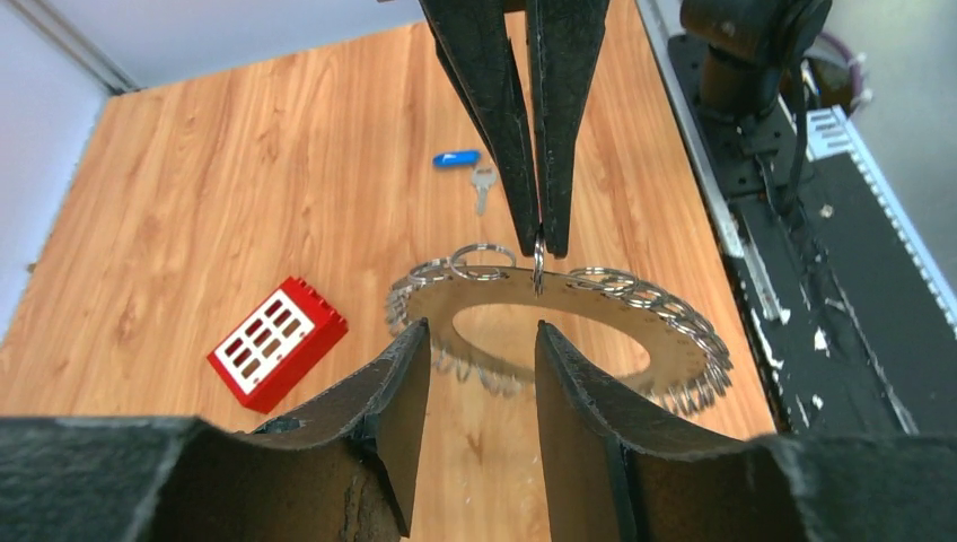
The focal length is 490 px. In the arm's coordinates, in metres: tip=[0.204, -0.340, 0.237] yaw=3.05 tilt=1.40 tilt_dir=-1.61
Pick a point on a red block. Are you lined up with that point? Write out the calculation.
Red block: pixel (293, 328)
Going straight down, the gripper lands at: (566, 451)
Offset right in the image ≈ -0.209 m
Offset up in the image ≈ 0.094 m
Image right, in the arm's axes = (cos(yaw), sin(yaw)) = (cos(3.05), sin(3.05)) = (-0.996, 0.091)
Image up, in the arm's axes = (-sin(yaw), cos(yaw)) = (-0.091, -0.996)
Move = offset right × image right + offset up × image up = -0.209 × (-0.996, 0.091) + 0.094 × (-0.091, -0.996) = (0.200, -0.113) m
Target = tip + move = (0.204, -0.340) + (0.200, -0.113) = (0.404, -0.453) m
Length of the move = √(0.200² + (-0.113)²) = 0.230 m
Lined up (within 0.02 m)? 0.230 ≥ 0.02, so no
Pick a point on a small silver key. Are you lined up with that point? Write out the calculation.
Small silver key: pixel (483, 174)
Going straight down, the gripper lands at: (566, 451)
Offset right in the image ≈ -0.060 m
Offset up in the image ≈ 0.253 m
Image right, in the arm's axes = (cos(yaw), sin(yaw)) = (cos(3.05), sin(3.05)) = (-0.996, 0.091)
Image up, in the arm's axes = (-sin(yaw), cos(yaw)) = (-0.091, -0.996)
Move = offset right × image right + offset up × image up = -0.060 × (-0.996, 0.091) + 0.253 × (-0.091, -0.996) = (0.037, -0.257) m
Target = tip + move = (0.204, -0.340) + (0.037, -0.257) = (0.241, -0.597) m
Length of the move = √(0.037² + (-0.257)²) = 0.260 m
Lined up (within 0.02 m)? 0.260 ≥ 0.02, so no
